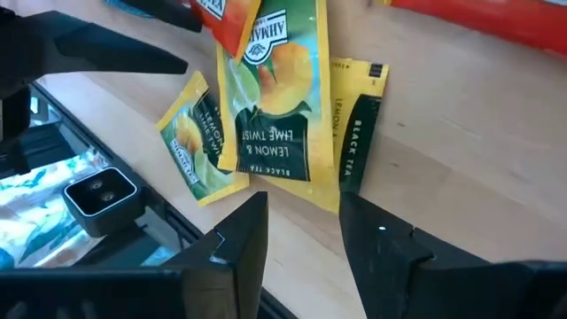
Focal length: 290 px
How far does point [453, 54] lie from the point of view of this shot?

3.2 in.

In three-dimensional space, how far apart are point [531, 156] and the green sachet at pixel [275, 97]?

3.3 in.

Depth reading at point [89, 200]?

8.7 in.

what depth is the green sachet at pixel [275, 97] at

4.6 in.

If I drew a straight line from point [89, 200] to point [392, 197], how long would it be?

8.6 in.

Find the depth of point [531, 156].

3.1 in.

For this image, determine the depth of point [392, 197].

4.3 in.

I want the one farther from the camera, point [415, 149] or point [78, 133].

Point [78, 133].

